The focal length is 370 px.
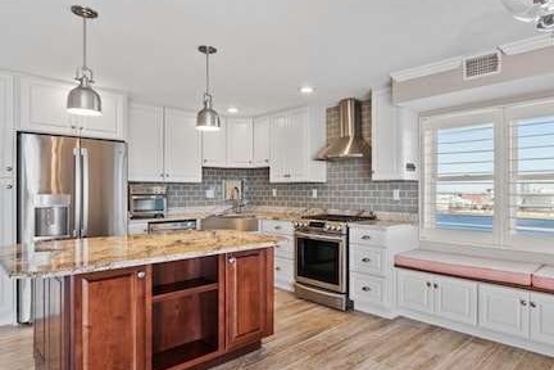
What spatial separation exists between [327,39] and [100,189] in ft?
9.48

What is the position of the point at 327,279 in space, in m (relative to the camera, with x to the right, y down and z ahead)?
(0.58, 1.04, 3.96)

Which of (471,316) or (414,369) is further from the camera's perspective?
(471,316)

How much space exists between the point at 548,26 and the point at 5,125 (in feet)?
14.4

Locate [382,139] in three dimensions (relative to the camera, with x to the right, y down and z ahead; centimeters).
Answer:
(118, -50, 392)

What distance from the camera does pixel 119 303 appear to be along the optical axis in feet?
7.13

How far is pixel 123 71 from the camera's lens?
375 centimetres

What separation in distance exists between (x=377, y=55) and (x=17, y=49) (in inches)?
115

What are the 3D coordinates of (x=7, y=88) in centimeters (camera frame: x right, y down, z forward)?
(-249, -90, 388)

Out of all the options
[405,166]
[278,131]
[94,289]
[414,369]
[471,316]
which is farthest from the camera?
[278,131]

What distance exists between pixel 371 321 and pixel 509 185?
1850 millimetres

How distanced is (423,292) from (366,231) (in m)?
0.81

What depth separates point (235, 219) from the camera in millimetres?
5156

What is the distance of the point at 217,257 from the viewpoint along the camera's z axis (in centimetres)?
263

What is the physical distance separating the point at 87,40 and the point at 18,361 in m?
2.45

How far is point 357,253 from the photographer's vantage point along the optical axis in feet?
12.3

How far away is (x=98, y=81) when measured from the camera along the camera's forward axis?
4104mm

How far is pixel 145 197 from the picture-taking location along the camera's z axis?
5.10 metres

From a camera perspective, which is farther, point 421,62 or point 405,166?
point 405,166

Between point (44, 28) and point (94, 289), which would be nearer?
point (94, 289)

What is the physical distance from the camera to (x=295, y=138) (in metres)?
5.05

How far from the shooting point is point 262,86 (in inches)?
163

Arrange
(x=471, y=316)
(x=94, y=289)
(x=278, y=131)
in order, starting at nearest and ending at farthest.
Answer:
(x=94, y=289) → (x=471, y=316) → (x=278, y=131)
